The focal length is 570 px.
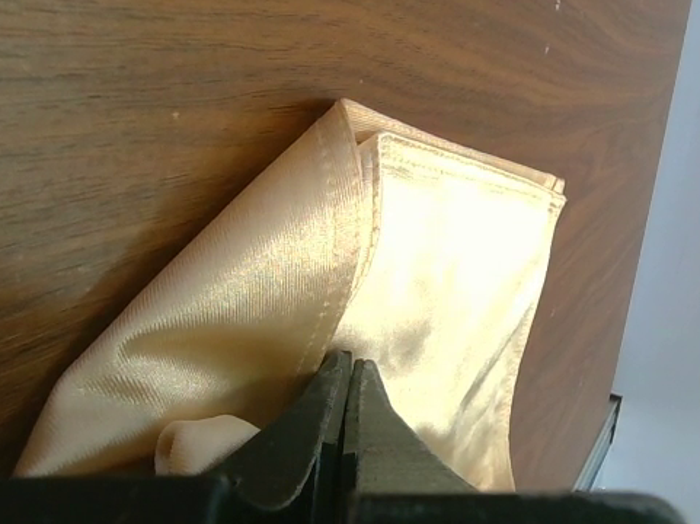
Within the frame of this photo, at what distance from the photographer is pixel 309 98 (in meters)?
0.121

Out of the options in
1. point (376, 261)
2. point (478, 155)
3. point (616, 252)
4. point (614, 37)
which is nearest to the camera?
point (376, 261)

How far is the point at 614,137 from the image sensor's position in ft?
1.258

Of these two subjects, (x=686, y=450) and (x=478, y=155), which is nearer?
(x=478, y=155)

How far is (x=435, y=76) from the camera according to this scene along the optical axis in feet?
0.533

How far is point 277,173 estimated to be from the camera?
0.371 ft

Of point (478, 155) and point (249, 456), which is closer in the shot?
point (249, 456)

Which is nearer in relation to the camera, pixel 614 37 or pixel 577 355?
pixel 614 37

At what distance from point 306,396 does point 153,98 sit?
2.37 inches

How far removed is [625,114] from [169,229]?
386mm

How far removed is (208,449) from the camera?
0.102m

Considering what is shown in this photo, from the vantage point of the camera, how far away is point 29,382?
85 millimetres

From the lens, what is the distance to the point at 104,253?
0.091 m

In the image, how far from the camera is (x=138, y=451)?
10.1 cm

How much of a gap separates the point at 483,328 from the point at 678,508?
726 millimetres

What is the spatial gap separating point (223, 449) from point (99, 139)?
0.057 meters

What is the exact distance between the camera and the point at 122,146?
8.9 cm

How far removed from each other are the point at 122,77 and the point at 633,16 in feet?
1.204

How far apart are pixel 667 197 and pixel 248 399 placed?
0.696m

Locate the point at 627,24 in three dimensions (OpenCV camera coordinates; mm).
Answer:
(173, -148, 344)

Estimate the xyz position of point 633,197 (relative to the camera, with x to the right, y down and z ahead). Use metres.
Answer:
(0.263, -0.060, 0.511)

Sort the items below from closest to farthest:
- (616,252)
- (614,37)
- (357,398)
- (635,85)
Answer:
(357,398) → (614,37) → (635,85) → (616,252)

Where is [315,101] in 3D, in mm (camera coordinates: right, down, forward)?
(-7, -34, 123)
